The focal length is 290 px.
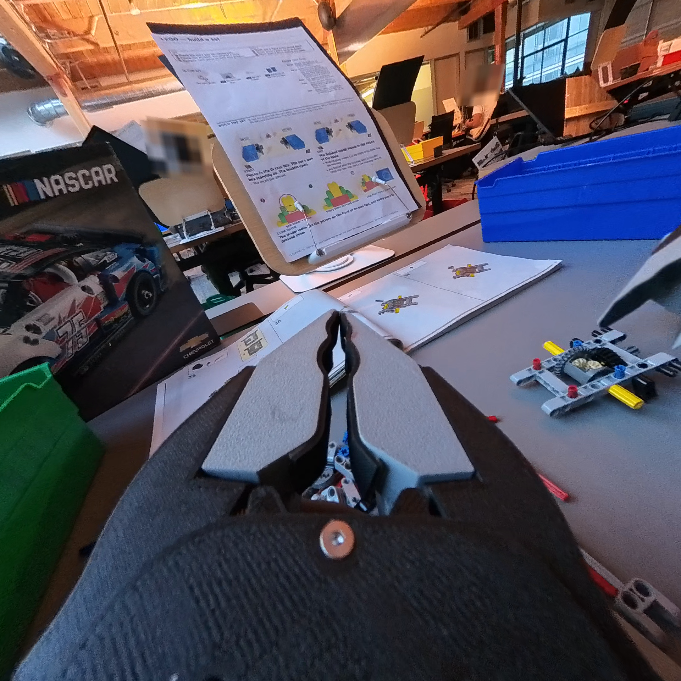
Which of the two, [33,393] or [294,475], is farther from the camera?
[33,393]

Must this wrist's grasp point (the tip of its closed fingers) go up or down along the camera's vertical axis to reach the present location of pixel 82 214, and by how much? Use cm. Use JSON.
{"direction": "up", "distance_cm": 11.9}

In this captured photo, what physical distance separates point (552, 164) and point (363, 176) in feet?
1.199

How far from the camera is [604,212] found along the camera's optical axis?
0.384m

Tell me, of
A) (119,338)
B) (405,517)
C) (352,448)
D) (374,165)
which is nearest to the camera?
(405,517)

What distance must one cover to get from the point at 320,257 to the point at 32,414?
13.92 inches

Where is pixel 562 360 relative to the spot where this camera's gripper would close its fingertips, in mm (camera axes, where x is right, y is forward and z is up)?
(168, 63, -30)

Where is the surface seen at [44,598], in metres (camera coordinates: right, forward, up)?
(-0.191, 0.185, -0.167)

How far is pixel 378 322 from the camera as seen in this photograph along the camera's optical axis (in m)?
0.361

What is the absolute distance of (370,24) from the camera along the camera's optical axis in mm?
4888

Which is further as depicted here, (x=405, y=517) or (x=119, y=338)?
(x=119, y=338)

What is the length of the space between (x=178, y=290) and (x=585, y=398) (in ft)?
1.443

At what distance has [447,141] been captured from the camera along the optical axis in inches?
162.48

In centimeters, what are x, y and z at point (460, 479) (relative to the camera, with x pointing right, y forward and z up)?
(2.7, 6.4, -3.1)

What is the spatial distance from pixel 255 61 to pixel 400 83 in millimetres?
1568

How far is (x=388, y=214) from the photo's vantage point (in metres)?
0.508

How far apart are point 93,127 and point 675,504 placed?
164.8 cm

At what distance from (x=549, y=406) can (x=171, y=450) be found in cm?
22.2

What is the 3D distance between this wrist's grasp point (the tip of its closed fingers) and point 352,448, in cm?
8.8

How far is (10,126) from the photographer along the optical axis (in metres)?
4.567

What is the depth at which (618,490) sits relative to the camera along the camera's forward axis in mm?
157

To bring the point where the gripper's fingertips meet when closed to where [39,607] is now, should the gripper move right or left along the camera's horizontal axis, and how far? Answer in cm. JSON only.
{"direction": "left", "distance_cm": 19.1}

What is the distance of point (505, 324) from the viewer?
303mm

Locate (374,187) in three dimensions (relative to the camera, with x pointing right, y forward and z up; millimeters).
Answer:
(60, 509, 273)

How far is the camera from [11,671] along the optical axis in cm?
15.7

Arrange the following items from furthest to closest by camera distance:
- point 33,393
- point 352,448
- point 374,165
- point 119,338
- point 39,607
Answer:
point 374,165
point 119,338
point 33,393
point 39,607
point 352,448

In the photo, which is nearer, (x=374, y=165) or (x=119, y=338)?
(x=119, y=338)
